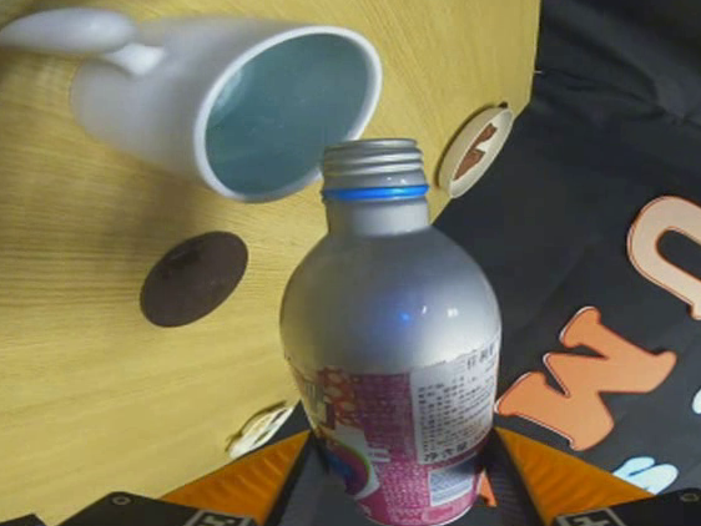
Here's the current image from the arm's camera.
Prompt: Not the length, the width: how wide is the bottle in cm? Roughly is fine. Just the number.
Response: 6

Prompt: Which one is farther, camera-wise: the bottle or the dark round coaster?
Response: dark round coaster

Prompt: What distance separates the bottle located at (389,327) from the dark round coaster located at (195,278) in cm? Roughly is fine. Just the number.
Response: 24

